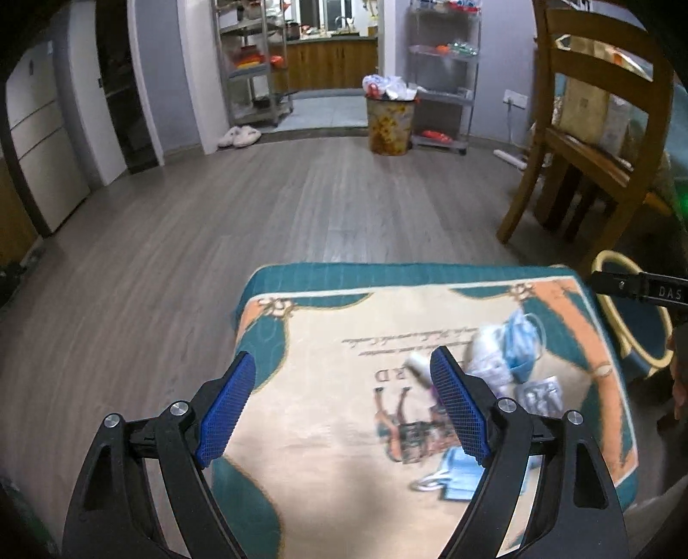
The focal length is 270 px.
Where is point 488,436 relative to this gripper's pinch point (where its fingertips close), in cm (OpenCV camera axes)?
(4.2, 1.0, -7.0)

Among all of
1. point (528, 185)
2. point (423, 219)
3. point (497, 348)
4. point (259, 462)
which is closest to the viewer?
point (259, 462)

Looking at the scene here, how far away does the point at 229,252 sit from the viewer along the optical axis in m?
0.73

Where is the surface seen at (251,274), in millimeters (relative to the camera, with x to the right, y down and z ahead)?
(-245, -26, 664)

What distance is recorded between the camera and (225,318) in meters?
0.57

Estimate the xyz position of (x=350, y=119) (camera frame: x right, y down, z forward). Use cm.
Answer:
(4.0, -121.9, 169.2)

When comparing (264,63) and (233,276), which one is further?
(264,63)

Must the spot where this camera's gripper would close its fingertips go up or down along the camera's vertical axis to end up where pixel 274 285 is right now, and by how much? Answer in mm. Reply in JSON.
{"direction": "up", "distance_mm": 33}

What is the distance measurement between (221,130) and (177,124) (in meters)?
0.33

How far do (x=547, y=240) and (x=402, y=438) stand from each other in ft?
2.99

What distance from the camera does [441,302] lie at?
301 millimetres

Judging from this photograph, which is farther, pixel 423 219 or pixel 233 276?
pixel 423 219

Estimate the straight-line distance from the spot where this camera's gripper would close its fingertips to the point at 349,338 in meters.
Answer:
0.15

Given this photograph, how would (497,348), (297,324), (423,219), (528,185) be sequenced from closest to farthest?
(497,348)
(297,324)
(528,185)
(423,219)

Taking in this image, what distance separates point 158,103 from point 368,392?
1925mm

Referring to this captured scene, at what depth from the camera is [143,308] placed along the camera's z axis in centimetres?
59.3

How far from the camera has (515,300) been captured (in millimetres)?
298

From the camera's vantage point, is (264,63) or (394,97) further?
(264,63)

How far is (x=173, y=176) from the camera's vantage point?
1210mm

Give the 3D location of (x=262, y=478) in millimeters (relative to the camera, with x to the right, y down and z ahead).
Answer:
(-72, 170, 178)

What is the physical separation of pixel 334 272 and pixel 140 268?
0.78 m

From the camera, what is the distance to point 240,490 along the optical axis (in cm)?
16.7

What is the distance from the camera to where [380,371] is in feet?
0.82

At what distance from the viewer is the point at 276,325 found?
0.938 feet

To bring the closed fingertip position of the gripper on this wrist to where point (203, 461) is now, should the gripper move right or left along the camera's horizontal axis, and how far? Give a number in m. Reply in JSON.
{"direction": "left", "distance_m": 0.041}

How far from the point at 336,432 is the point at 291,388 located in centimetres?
6.1

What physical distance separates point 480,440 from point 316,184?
3.355 feet
